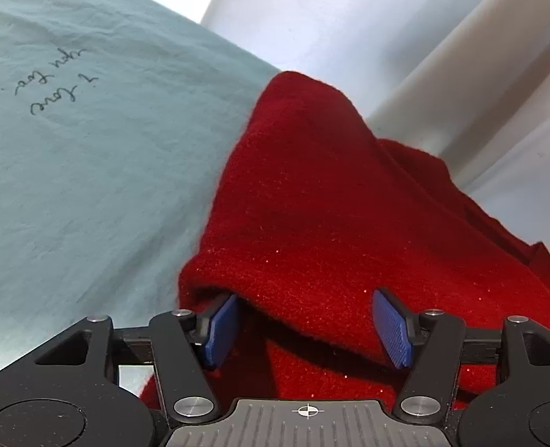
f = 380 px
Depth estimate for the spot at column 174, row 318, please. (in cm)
~10.1 centimetres
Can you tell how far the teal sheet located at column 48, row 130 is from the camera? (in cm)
~20.5 centimetres
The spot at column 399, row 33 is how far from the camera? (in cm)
~35.7 centimetres
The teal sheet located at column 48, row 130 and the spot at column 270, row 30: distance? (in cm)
~27.2 centimetres
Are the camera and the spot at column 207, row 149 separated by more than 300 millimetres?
No
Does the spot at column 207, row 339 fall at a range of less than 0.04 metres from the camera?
No
